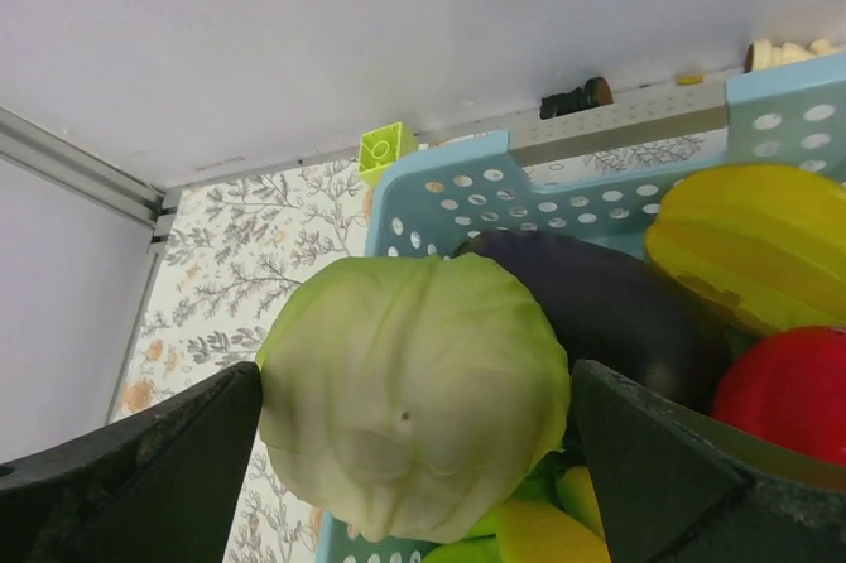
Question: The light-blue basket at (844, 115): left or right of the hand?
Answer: right

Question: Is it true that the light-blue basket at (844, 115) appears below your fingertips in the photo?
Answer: no

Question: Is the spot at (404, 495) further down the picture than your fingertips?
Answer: yes

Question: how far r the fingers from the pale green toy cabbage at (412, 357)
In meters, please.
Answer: 0.022 meters

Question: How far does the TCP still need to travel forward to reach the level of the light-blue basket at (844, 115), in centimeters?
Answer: 8.3 centimeters

